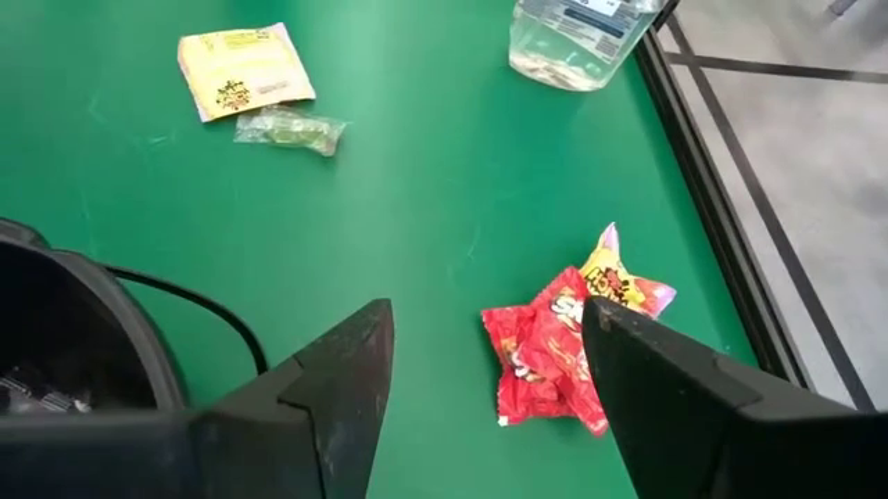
* **gripper centering move for the yellow Sour Patch packet at (x=239, y=63) (metres):** 0.159 left and 0.066 up
* **the yellow Sour Patch packet at (x=239, y=63) camera depth (metres):** 0.326
